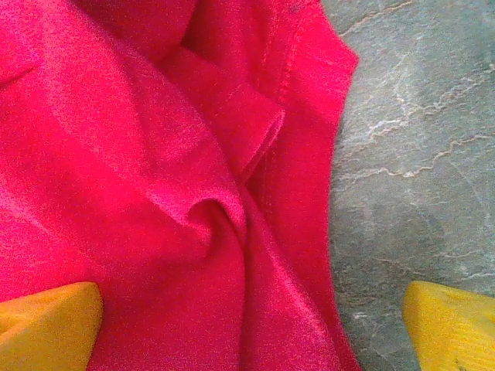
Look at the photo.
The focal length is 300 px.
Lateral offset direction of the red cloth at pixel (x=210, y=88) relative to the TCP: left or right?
left
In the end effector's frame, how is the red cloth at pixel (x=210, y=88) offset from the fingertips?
left 1.2cm, then up 5.9cm, then forward 2.3cm
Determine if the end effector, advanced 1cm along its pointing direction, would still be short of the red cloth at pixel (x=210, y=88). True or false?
true
